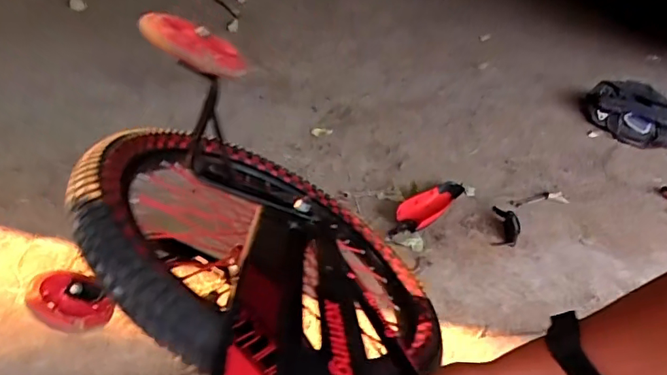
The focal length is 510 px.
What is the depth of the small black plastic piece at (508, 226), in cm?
127.5
